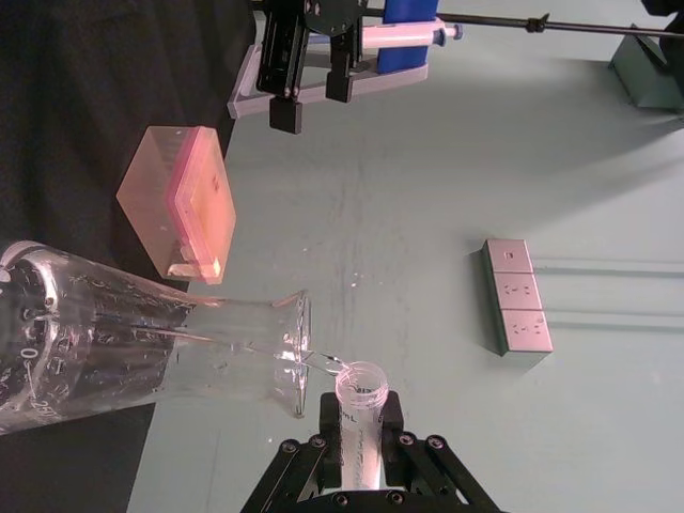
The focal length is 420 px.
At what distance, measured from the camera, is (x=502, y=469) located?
0.690m

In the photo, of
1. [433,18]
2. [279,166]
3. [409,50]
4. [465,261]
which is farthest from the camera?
[279,166]

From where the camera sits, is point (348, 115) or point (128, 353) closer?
point (128, 353)

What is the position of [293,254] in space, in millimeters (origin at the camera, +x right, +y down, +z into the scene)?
(-101, -5, 900)

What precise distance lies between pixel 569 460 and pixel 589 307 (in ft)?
1.031

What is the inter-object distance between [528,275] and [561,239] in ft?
0.557

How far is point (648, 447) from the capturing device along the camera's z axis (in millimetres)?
716

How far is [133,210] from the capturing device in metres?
0.310

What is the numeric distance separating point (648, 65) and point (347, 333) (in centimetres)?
116.2

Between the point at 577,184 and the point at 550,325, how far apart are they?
16.44 inches

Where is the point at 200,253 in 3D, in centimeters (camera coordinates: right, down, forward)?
(-11.7, -0.3, 35.0)

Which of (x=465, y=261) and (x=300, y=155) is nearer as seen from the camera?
(x=465, y=261)

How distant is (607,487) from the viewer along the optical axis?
2.232 ft

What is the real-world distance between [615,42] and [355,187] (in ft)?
3.650

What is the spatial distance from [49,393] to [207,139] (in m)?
0.251

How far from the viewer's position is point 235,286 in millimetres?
855

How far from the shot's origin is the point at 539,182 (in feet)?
3.424

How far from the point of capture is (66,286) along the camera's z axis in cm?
13.3

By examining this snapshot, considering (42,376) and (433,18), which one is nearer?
(42,376)

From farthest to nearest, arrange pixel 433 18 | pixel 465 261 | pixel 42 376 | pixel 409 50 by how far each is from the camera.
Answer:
pixel 465 261, pixel 409 50, pixel 433 18, pixel 42 376

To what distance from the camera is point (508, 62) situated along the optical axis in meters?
1.313

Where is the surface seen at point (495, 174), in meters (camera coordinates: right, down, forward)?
(0.388, -0.207, 1.052)

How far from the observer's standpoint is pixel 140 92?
1.068 feet
